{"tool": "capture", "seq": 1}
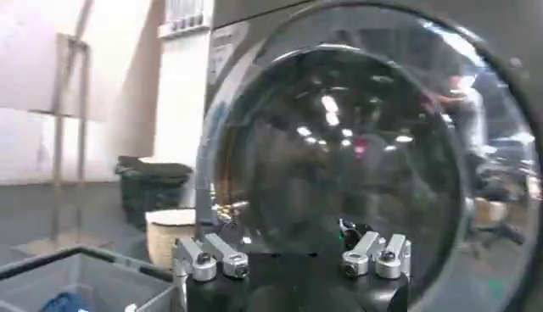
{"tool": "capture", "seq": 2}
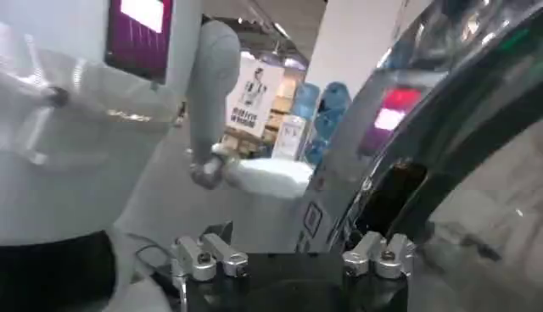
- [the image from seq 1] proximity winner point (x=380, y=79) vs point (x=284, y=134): Point (x=380, y=79).
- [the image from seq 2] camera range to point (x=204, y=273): 4.9 inches.
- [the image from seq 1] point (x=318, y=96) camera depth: 19.4 inches.
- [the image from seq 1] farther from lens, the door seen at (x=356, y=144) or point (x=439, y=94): The door seen at (x=356, y=144).
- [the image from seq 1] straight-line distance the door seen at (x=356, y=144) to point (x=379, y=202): 3.9 inches.
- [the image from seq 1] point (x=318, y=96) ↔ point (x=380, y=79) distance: 4.5 inches.
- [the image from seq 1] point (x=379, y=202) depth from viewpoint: 17.4 inches.
